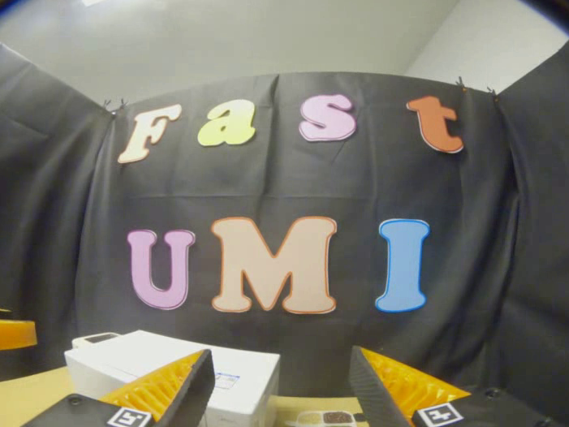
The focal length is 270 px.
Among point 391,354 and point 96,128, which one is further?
point 96,128

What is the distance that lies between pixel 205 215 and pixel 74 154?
79.6 cm

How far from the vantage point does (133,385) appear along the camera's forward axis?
7.9 cm

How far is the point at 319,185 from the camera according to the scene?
2.529ft

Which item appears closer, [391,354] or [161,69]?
[391,354]

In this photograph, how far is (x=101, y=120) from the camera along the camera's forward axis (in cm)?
103.3

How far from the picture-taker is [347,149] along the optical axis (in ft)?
2.59

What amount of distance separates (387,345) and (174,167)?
0.98m

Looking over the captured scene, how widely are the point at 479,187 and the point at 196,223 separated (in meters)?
0.93

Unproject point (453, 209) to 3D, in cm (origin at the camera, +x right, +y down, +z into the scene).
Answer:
(52.1, -3.0, 67.6)

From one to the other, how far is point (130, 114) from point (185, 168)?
610 millimetres

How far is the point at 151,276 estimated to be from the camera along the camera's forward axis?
77.1cm

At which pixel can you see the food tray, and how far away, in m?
(328, 425), 0.434 m

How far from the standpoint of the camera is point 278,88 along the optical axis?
3.014 ft

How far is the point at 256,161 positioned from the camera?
2.716ft

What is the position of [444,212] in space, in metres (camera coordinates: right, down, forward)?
(0.487, -0.019, 0.680)

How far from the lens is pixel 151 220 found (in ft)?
2.71

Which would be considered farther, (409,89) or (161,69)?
(161,69)
